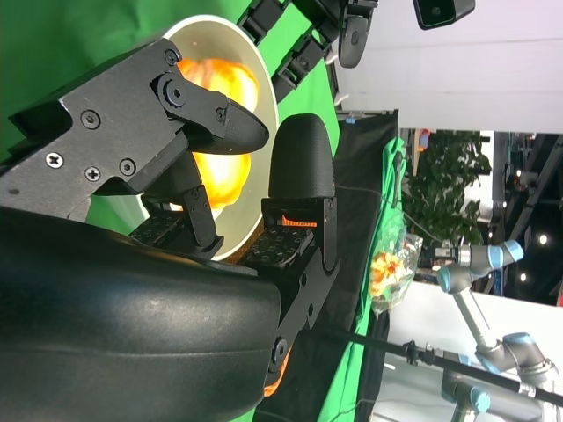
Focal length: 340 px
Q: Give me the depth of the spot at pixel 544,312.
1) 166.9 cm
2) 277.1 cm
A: 1
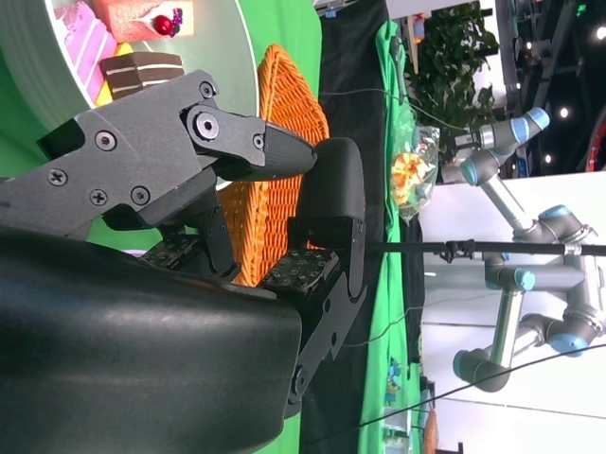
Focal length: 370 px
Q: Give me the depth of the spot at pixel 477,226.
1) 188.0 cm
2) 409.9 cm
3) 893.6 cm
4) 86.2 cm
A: 1
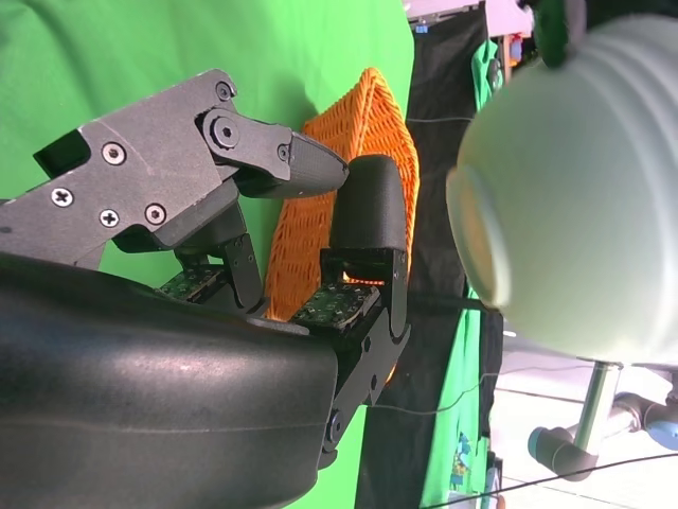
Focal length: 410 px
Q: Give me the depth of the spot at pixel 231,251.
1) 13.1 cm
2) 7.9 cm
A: 1
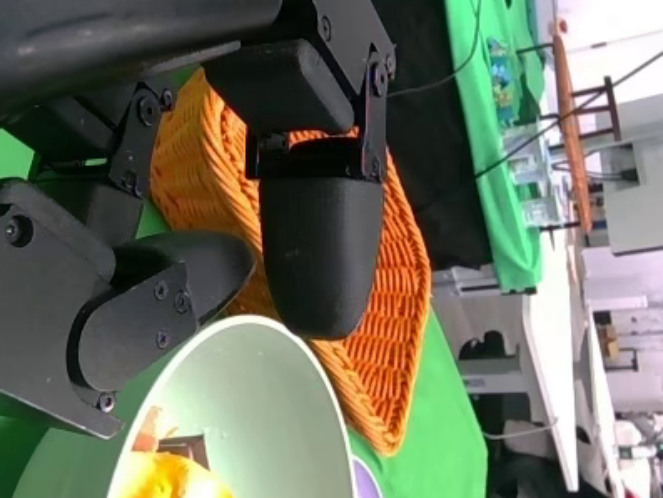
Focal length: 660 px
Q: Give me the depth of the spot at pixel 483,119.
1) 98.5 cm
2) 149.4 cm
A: 1
